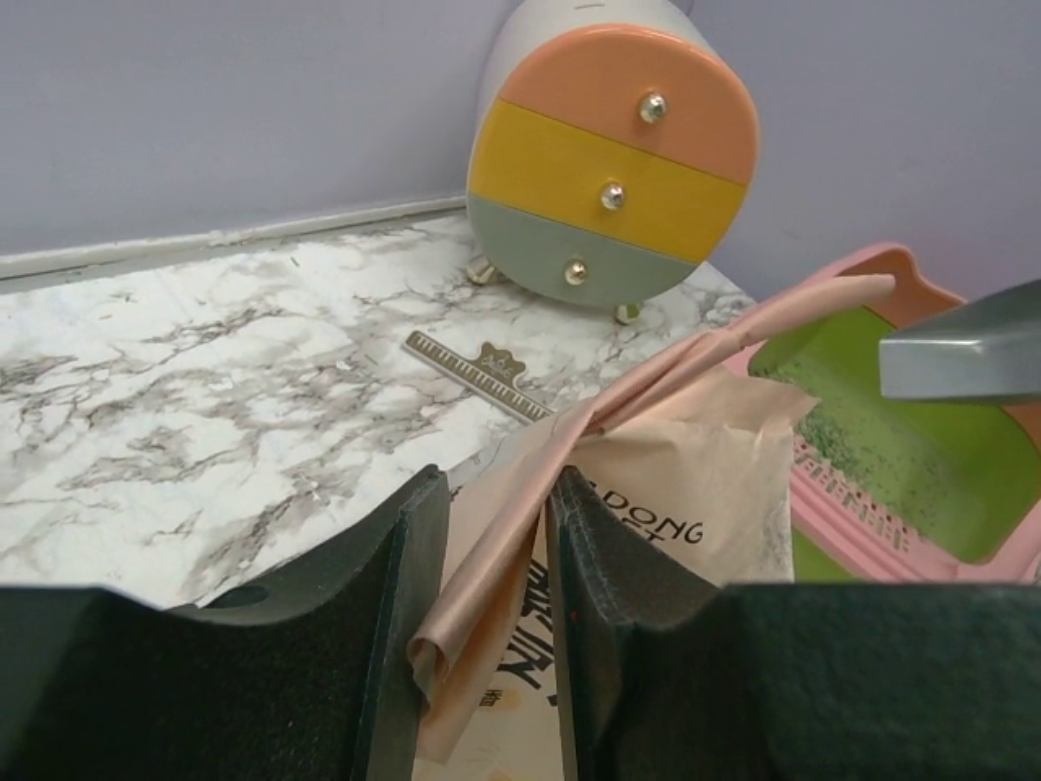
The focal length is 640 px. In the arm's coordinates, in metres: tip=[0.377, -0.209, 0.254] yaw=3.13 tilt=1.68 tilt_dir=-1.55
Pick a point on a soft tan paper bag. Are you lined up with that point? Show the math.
Soft tan paper bag: at (685, 443)
Where the gripper would land if lowered vertically: (350, 778)
Offset right in the image ≈ 0.047 m
Offset up in the image ≈ 0.014 m
Image right, in the arm's axes = (cos(yaw), sin(yaw)) = (cos(3.13), sin(3.13)) = (-1.000, 0.012)
Image up, in the arm's axes = (-sin(yaw), cos(yaw)) = (-0.012, -1.000)
Move = offset right × image right + offset up × image up = 0.047 × (-1.000, 0.012) + 0.014 × (-0.012, -1.000) = (-0.047, -0.013) m
New position = tip + move = (0.377, -0.209) + (-0.047, -0.013) = (0.330, -0.222) m
Length of the move = √((-0.047)² + (-0.013)²) = 0.049 m
Lined up (within 0.02 m)? 0.049 ≥ 0.02, so no
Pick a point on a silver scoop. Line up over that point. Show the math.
Silver scoop: at (973, 353)
Where the gripper would land if lowered vertically: (350, 778)
Offset right in the image ≈ 0.340 m
Offset up in the image ≈ 0.227 m
Image right, in the arm's axes = (cos(yaw), sin(yaw)) = (cos(3.13), sin(3.13)) = (-1.000, 0.012)
Image up, in the arm's axes = (-sin(yaw), cos(yaw)) = (-0.012, -1.000)
Move = offset right × image right + offset up × image up = 0.340 × (-1.000, 0.012) + 0.227 × (-0.012, -1.000) = (-0.343, -0.223) m
New position = tip + move = (0.377, -0.209) + (-0.343, -0.223) = (0.034, -0.432) m
Length of the move = √((-0.343)² + (-0.223)²) = 0.409 m
Lined up to begin with (within 0.02 m)? 0.409 ≥ 0.02, so no
